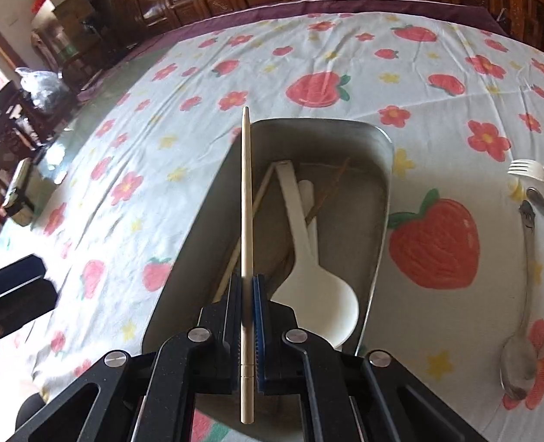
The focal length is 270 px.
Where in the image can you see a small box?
(21, 190)

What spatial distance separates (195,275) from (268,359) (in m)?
0.12

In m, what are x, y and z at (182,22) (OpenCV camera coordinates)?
(-0.470, -1.115, 1.128)

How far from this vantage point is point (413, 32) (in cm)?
32.4

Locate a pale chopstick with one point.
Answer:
[246, 202]

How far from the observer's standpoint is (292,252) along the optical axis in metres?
0.20

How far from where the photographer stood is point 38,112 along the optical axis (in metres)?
1.04

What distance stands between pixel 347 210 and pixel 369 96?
155mm

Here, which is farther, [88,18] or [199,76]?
[88,18]

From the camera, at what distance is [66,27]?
0.95m

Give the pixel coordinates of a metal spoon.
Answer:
(522, 341)

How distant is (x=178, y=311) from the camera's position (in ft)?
0.55

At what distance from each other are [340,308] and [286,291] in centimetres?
3.8

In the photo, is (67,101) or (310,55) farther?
(67,101)

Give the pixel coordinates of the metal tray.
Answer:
(378, 228)

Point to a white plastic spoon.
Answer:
[313,289]

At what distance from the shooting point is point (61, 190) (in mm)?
385

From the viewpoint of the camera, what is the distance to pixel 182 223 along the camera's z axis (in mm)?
252

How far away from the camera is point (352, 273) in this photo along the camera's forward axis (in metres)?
0.18

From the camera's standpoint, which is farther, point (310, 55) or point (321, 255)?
point (310, 55)

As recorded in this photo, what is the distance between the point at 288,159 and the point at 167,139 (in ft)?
0.64

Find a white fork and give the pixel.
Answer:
(534, 170)

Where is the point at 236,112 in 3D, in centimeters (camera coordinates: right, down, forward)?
(-4.3, -13.8, 31.9)
